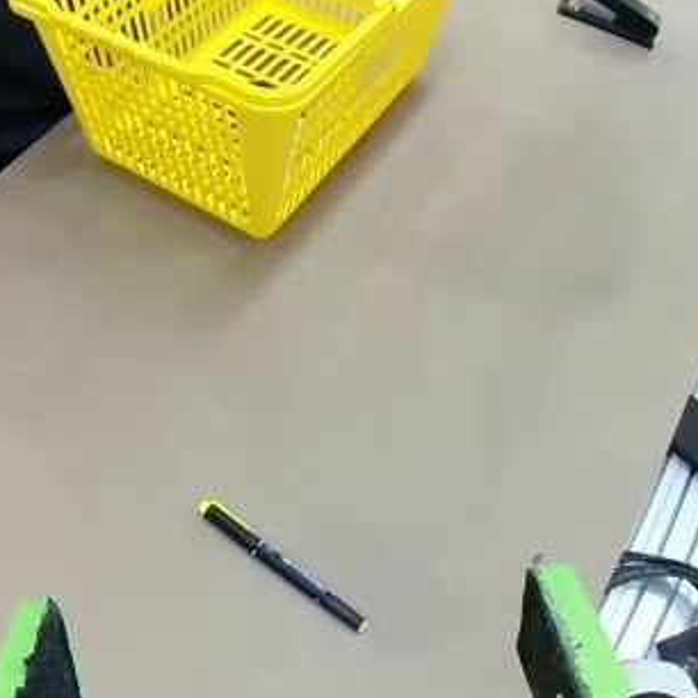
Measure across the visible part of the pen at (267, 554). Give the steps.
True size ≈ 13.0 cm
Edge pixels: (204, 505), (360, 628)
Size in the image = √((360 - 204)² + (628 - 505)²) = 199 px
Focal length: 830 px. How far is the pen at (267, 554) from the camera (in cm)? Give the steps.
Depth = focal length × true size / size in the image = 830 × 13.0 / 199 = 54.2 cm
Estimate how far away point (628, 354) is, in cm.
61.2
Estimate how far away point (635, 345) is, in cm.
61.7
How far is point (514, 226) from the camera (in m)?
0.678
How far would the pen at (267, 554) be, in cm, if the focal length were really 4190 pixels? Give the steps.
Depth = focal length × true size / size in the image = 4190 × 13.0 / 199 = 273.7 cm
